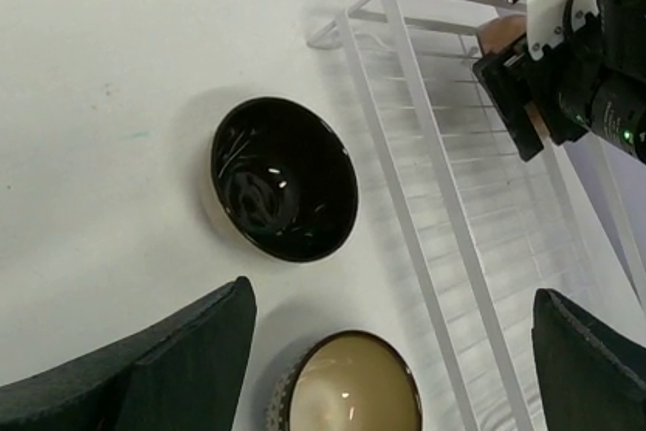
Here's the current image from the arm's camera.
Prompt: Please find the distance between the black bowl @ <282, 168> and the gripper's fingertips.
Response: 0.311m

Prompt: Am I to the right of the tan bowl @ <344, 413>, meaning I should slide left?
Response: yes

